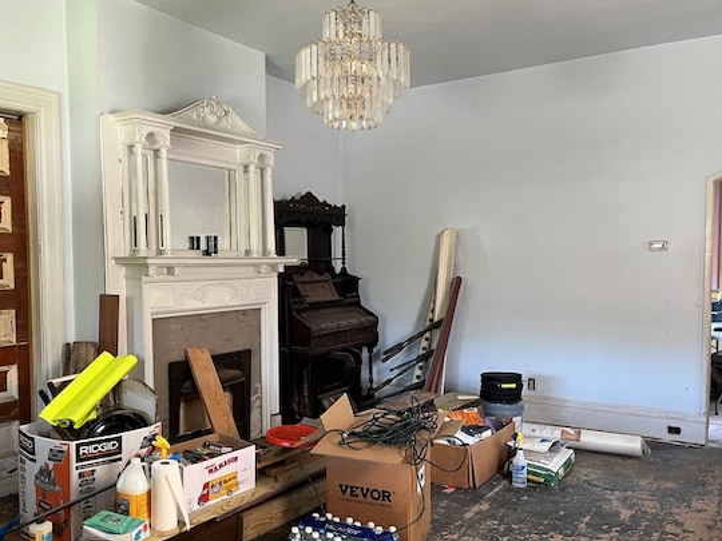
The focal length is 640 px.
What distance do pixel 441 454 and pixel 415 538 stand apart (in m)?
1.01

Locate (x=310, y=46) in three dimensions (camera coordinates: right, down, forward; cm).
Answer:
(-22, -99, 286)

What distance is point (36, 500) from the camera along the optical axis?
2803 millimetres

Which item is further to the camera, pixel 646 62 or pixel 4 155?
pixel 646 62

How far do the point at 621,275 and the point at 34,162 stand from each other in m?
4.19

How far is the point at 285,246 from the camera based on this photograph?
546 cm

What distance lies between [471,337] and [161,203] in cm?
301

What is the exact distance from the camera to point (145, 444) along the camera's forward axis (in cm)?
289

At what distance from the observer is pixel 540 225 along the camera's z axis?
5.37 m

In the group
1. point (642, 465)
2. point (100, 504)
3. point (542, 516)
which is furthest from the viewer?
point (642, 465)

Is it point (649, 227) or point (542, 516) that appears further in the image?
point (649, 227)

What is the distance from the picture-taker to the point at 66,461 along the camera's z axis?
8.77ft

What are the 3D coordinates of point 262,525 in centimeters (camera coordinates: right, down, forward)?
(-48, 123, 306)

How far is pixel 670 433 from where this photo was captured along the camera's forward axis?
190 inches

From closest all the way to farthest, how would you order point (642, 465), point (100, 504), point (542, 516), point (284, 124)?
point (100, 504) → point (542, 516) → point (642, 465) → point (284, 124)

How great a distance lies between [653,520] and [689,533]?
19 centimetres

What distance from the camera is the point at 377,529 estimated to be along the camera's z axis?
8.59 feet

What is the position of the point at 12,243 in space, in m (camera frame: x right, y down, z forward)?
(-2.01, -0.15, 3.66)

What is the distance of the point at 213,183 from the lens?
4.35 metres

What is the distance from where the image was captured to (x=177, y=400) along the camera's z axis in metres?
3.98

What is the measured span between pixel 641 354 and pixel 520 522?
2.28 m

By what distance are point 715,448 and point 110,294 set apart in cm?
424

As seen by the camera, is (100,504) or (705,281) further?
(705,281)
